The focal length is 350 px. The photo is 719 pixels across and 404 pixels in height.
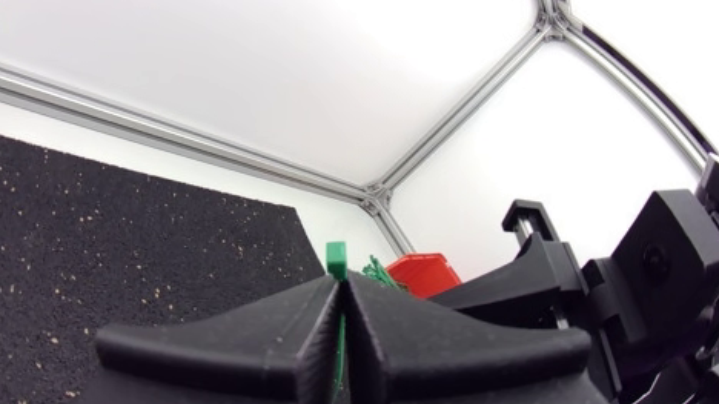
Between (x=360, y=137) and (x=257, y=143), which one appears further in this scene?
(x=360, y=137)

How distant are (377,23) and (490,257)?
60.1 centimetres

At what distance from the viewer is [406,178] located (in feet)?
3.252

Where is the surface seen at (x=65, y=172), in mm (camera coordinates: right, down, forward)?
(-354, -31, 309)

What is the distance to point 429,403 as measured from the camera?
1.49 inches

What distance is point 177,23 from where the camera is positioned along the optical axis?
15.92 inches

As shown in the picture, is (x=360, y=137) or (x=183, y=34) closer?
(x=183, y=34)

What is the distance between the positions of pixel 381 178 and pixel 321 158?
241mm

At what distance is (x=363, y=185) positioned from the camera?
98.1cm

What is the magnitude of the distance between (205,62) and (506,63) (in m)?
0.749

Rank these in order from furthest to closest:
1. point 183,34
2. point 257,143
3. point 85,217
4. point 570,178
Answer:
point 570,178 → point 257,143 → point 183,34 → point 85,217

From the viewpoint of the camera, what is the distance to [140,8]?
35.3 centimetres

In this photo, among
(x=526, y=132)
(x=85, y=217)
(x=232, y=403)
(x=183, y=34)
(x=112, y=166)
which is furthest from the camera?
(x=526, y=132)

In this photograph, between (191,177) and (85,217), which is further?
(191,177)

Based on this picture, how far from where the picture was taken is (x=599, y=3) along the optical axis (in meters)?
0.546

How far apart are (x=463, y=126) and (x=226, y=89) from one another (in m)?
0.632

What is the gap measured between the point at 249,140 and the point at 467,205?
561 millimetres

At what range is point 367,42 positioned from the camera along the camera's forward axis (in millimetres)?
608

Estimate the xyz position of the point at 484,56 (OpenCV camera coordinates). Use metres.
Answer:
(0.326, -0.370, 0.799)

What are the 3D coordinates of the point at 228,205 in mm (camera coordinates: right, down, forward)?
(-209, 6, 529)

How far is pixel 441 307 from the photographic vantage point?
6.6cm

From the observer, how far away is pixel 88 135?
38.8 cm

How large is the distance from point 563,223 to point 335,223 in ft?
1.783
